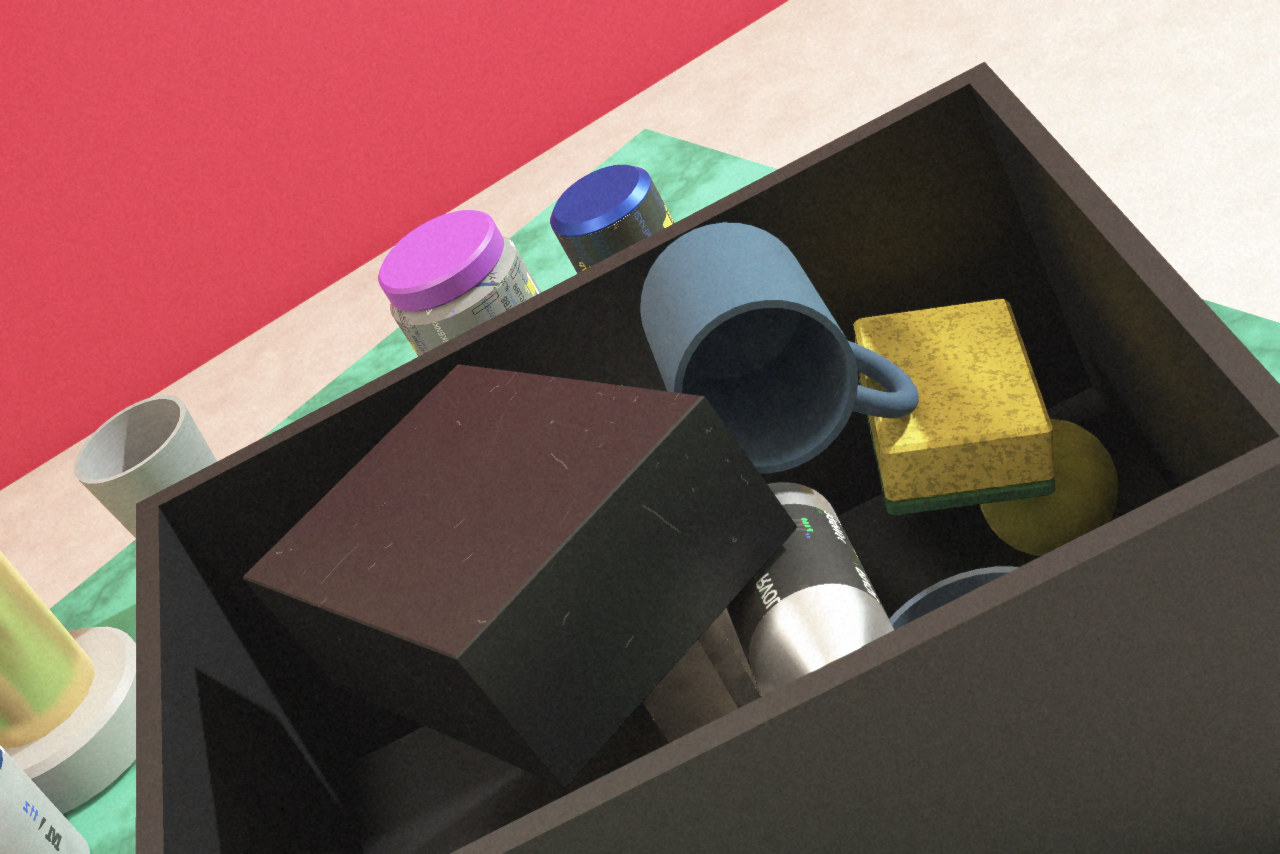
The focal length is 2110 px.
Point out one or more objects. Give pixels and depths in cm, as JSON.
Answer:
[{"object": "mug", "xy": [763, 352], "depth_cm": 86.1}, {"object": "sponge", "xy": [959, 410], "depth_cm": 81.7}]

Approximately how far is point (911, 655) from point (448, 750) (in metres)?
0.374

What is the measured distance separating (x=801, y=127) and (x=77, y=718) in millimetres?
2256

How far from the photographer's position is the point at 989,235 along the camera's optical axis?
2.944 feet

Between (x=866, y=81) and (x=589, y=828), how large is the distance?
264.4 cm

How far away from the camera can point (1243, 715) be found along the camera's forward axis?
26.25 inches

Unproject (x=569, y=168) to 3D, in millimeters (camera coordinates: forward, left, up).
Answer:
(3382, 113, 414)

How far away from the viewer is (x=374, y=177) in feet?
11.088

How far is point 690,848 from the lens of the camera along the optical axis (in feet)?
2.128

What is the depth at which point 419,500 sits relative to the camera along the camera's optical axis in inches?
30.79

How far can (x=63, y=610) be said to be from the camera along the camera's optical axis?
119.7cm

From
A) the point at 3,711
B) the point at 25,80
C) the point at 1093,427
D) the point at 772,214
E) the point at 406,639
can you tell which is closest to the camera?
the point at 406,639

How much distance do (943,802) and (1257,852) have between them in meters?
0.120

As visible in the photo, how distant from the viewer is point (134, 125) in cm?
320.9

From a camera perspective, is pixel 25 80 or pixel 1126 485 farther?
pixel 25 80

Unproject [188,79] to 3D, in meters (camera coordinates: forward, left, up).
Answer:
(3.207, 0.686, 0.528)

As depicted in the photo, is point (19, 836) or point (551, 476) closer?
point (551, 476)

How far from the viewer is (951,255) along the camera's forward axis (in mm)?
899
